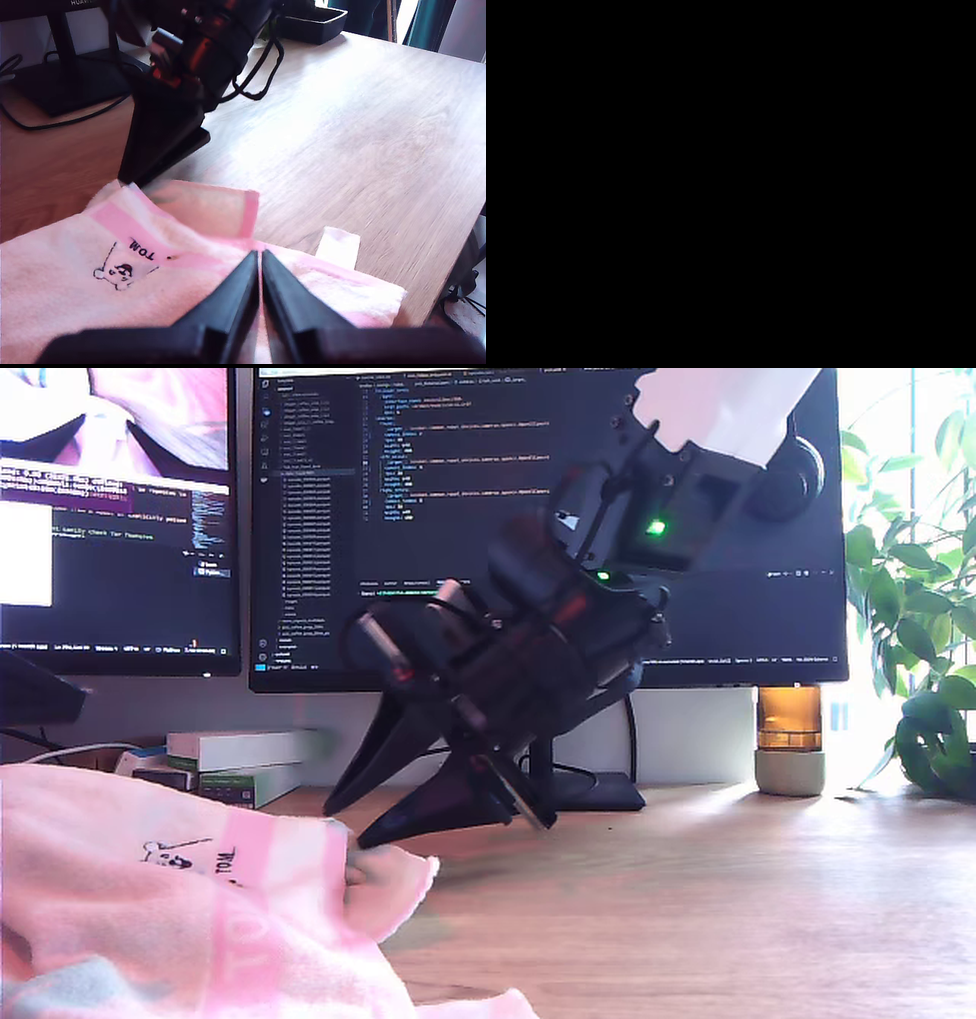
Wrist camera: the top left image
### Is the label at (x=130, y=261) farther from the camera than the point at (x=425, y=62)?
no

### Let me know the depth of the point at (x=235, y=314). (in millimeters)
85 millimeters

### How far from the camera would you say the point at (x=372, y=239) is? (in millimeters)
284 millimeters

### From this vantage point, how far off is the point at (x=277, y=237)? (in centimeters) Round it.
28 centimeters

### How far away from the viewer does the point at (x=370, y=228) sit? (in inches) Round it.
12 inches

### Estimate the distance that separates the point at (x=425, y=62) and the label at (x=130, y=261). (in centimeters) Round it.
63 centimeters

